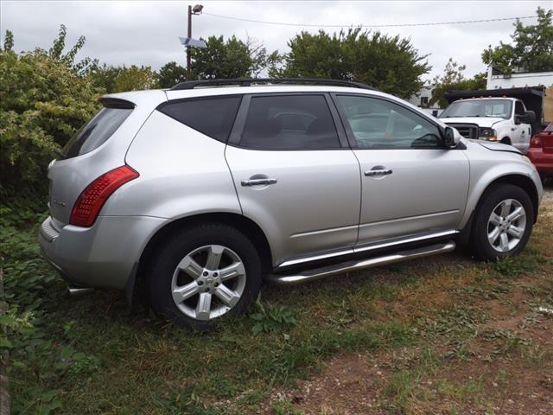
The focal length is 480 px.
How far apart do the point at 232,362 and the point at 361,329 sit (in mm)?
901

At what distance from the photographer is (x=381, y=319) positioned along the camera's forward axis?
11.1 ft

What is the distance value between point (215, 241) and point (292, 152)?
836mm

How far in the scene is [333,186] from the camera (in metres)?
3.41

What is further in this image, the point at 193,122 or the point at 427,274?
the point at 427,274

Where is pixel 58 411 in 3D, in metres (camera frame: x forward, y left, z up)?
(2.35, 1.06, -0.99)

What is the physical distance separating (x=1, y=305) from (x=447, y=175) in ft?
11.2

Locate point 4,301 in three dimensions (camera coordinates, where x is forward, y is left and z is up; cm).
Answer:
(337, 190, -65)

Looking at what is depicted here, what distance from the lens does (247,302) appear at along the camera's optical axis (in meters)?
3.26

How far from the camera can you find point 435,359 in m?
2.86

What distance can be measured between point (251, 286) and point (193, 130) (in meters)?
1.10

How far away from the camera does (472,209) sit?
4176 mm

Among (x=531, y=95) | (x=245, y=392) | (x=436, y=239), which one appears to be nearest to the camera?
(x=245, y=392)

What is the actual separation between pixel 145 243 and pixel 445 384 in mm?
1844

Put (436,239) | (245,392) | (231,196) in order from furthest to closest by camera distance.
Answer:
(436,239) → (231,196) → (245,392)

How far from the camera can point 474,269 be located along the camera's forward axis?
14.0 feet

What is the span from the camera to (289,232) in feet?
10.8

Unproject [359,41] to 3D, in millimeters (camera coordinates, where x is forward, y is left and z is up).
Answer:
(35406, -6110, 12188)

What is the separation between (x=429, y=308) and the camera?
3.54m

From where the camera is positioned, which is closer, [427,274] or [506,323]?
[506,323]

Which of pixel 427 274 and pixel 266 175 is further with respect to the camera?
pixel 427 274

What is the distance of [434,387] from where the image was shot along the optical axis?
2.59 meters

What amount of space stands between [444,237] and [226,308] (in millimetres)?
2029
